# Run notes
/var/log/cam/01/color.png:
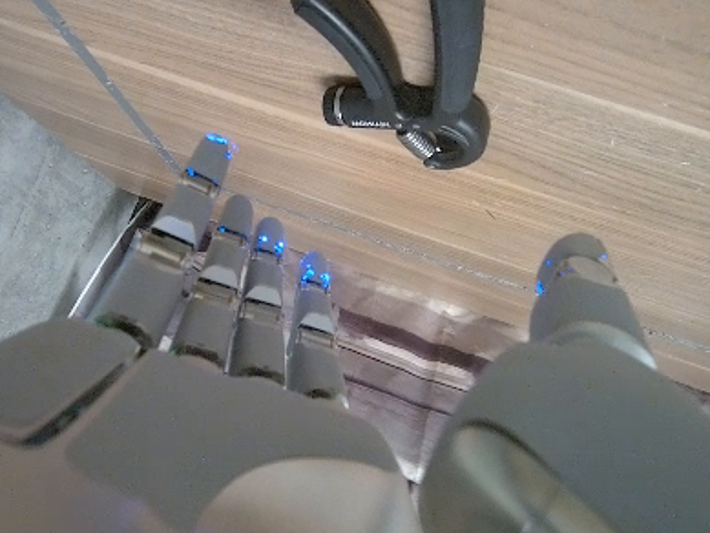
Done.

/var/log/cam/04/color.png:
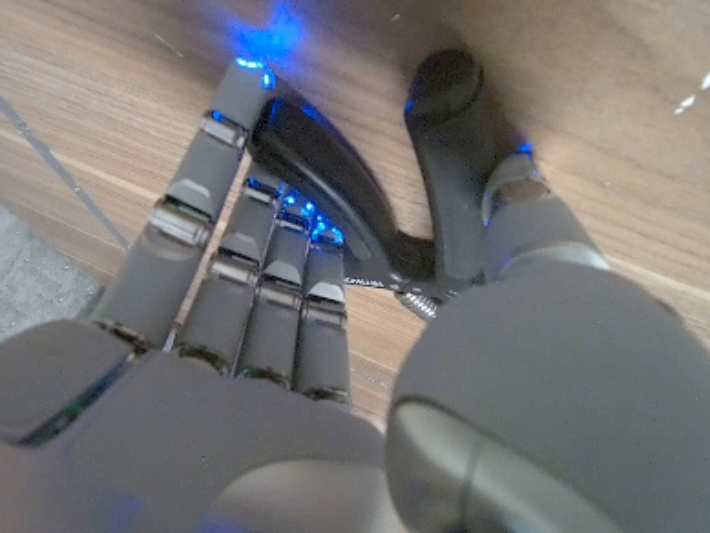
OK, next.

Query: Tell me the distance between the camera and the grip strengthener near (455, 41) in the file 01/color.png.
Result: 18.4 centimetres.
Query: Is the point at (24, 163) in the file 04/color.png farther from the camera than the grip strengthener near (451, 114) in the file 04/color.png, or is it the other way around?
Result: The point at (24, 163) in the file 04/color.png.
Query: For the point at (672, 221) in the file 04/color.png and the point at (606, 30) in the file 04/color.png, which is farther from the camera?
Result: The point at (672, 221) in the file 04/color.png.
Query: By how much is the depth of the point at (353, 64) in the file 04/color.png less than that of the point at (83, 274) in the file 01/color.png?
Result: 60.6 centimetres.
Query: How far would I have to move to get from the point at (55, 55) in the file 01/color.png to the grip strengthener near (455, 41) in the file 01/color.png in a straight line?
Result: 35.9 centimetres.
